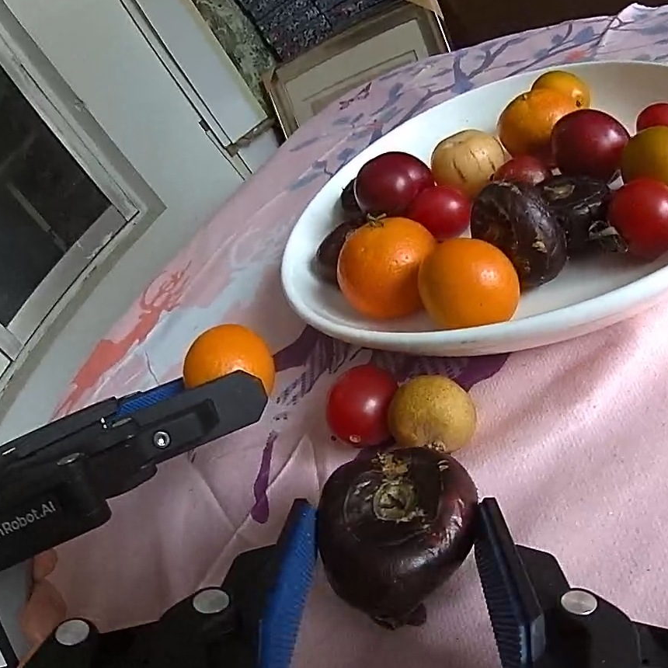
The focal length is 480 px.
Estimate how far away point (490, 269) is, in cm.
15.4
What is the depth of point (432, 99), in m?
0.426
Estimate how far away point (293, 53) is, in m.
1.314
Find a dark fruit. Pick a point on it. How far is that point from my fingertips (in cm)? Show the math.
Where the fingertips would meet: pixel (401, 523), depth ≈ 12.9 cm
Dark fruit: pixel (398, 534), depth ≈ 11.2 cm
Forward = object depth - fingertip depth = 11.2 - 12.9 = -1.7 cm
Right of the fingertips ≈ -0.1 cm
Down from the fingertips ≈ -0.2 cm
Total distance = √(forward² + right² + down²) = √((-1.7)² + (-0.1)² + (-0.2)²) = 1.7 cm
